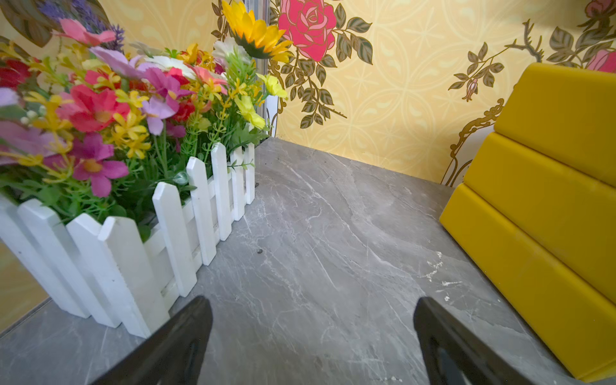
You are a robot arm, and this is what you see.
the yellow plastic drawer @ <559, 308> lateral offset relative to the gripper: right: 24.1 centimetres
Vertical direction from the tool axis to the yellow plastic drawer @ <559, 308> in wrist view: down
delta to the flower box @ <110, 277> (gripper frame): left: 12.6 centimetres, down: 2.1 centimetres and forward: 3.5 centimetres
